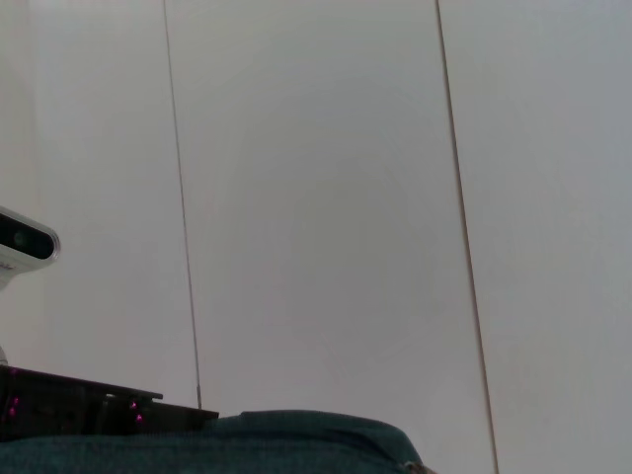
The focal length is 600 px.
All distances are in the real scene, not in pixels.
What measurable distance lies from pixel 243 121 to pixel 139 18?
263mm

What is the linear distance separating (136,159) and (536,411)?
616 mm

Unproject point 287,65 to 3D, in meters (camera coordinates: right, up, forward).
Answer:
(-0.038, 0.188, 0.649)

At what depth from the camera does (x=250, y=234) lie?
69.2 cm

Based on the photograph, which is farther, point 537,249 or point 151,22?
point 151,22

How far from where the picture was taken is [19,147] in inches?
42.81

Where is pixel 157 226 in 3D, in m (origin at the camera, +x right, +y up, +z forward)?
(-0.223, 0.017, 0.808)

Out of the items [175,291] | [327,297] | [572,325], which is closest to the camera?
[572,325]

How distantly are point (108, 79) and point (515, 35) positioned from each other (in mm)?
619

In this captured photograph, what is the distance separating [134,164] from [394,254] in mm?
451

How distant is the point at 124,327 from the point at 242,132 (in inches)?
13.77

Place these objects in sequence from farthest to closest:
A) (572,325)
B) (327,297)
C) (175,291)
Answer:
(175,291) → (327,297) → (572,325)

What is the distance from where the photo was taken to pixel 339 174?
60.4 cm

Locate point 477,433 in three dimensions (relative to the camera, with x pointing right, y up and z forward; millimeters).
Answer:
(129, -161, 500)

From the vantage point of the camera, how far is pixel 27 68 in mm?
1050

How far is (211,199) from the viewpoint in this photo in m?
0.736

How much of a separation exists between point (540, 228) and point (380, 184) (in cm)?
16.2

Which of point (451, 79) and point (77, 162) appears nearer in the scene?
point (451, 79)

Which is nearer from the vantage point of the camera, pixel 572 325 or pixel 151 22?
pixel 572 325

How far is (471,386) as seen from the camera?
503 millimetres

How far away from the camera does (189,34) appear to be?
0.757m

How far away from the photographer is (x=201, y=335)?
74.7 cm

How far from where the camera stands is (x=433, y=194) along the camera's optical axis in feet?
1.747
